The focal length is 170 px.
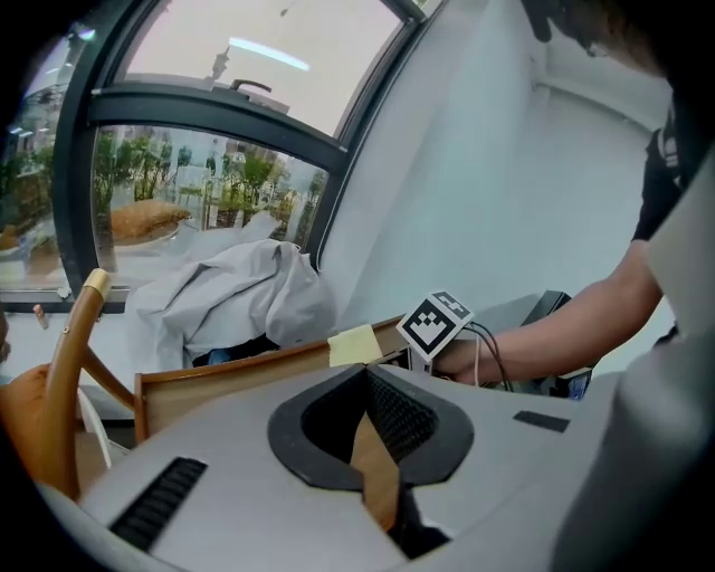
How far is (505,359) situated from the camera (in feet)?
0.523

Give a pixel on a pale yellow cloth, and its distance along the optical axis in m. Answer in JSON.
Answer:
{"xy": [354, 344], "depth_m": 0.302}

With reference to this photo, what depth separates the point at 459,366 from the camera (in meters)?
0.183

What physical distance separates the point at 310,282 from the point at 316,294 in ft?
0.135

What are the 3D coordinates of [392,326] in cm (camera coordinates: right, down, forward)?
(9.0, 12.0, 45.3)

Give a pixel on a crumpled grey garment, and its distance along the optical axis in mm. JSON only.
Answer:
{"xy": [228, 296], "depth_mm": 391}

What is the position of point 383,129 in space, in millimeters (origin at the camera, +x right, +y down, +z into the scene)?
(78, -509, 437)

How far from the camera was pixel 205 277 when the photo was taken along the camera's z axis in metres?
0.411

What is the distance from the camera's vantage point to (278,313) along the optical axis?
0.405m

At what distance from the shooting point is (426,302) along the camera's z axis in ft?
0.680

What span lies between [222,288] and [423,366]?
20.02 inches

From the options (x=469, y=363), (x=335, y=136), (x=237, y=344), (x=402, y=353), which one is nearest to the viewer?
(x=469, y=363)

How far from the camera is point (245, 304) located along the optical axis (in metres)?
0.396

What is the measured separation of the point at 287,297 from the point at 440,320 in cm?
36.9

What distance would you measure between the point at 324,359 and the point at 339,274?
356 millimetres

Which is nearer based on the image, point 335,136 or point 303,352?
point 303,352

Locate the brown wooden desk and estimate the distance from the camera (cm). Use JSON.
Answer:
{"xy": [223, 385], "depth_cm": 17.2}

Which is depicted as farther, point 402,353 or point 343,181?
point 343,181

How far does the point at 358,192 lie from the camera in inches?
20.73

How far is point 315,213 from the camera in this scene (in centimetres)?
66.8
